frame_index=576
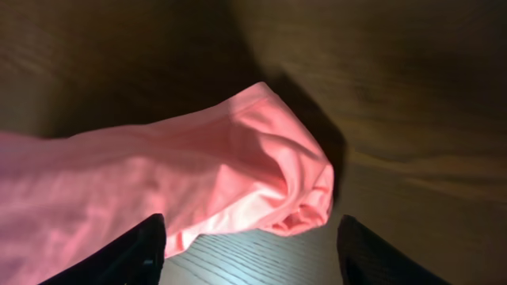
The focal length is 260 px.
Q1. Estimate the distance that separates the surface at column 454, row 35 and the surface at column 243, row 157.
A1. 9 inches.

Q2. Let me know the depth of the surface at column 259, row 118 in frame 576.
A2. 9 inches.

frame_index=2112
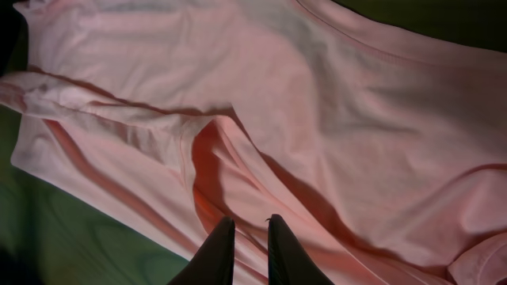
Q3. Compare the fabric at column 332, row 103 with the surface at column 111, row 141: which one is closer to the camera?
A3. The fabric at column 332, row 103.

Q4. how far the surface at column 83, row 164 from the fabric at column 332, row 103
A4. 13 inches.

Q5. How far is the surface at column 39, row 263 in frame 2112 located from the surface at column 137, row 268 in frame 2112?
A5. 9 inches.

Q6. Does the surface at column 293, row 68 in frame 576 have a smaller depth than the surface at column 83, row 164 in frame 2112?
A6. Yes.

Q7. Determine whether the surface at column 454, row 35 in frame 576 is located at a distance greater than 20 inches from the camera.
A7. No.

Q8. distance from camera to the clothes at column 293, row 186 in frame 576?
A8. 8 inches.

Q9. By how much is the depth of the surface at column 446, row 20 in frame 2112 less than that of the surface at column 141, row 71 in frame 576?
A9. 6 inches.

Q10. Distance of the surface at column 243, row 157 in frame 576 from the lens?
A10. 9 inches.

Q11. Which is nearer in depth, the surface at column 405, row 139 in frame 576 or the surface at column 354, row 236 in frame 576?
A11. The surface at column 354, row 236 in frame 576.

